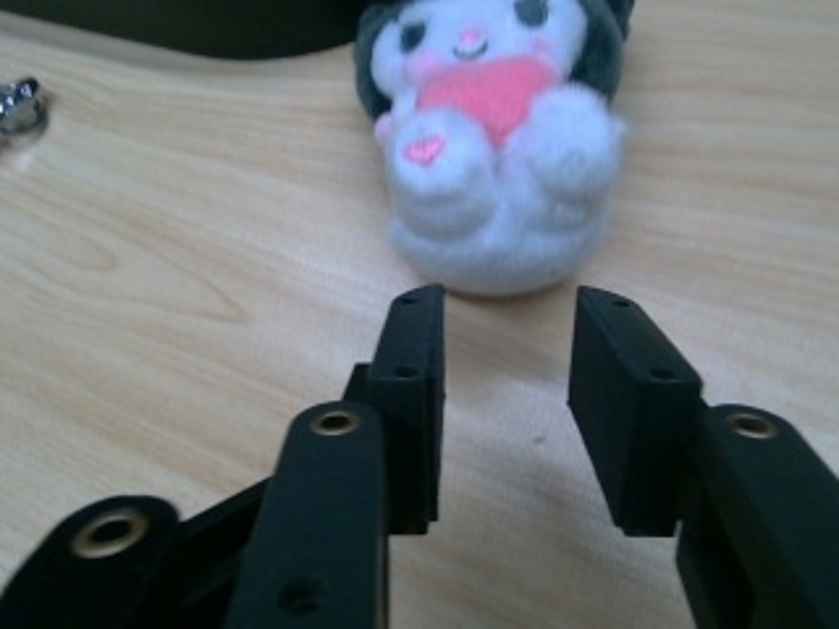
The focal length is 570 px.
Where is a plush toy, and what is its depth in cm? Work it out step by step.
Location: (486, 72)
Opposite edges: (381, 148), (620, 148)
Apparent size = 620 - 381 = 239 px
Physical size ≈ 5.0 cm
Depth = focal length * physical size / apparent size = 570 * 5.0 / 239 = 11.9 cm
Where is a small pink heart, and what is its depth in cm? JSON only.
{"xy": [423, 150], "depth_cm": 11.3}
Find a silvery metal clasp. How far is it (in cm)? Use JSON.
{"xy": [11, 114], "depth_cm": 20.1}
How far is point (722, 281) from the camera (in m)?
0.15
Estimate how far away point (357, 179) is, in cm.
18.1
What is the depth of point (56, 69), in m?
0.23
